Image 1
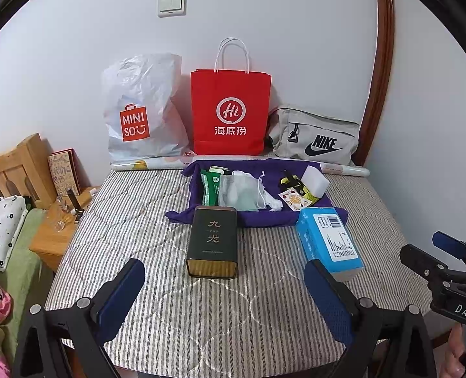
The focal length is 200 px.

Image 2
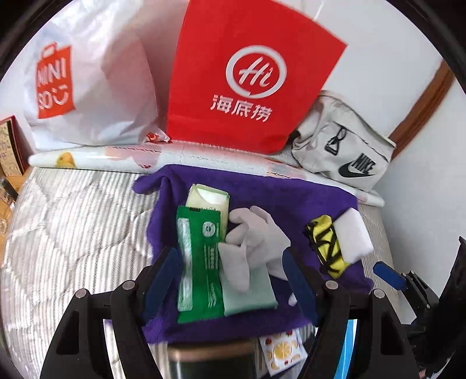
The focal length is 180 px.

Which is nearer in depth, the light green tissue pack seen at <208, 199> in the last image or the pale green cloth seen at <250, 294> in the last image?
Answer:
Going with the pale green cloth.
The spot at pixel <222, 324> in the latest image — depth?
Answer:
That's 15.7 centimetres.
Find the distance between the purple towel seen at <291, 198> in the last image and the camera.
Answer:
Maybe 28.5 centimetres.
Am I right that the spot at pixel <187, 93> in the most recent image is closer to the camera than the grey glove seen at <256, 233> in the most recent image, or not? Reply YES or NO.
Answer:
NO
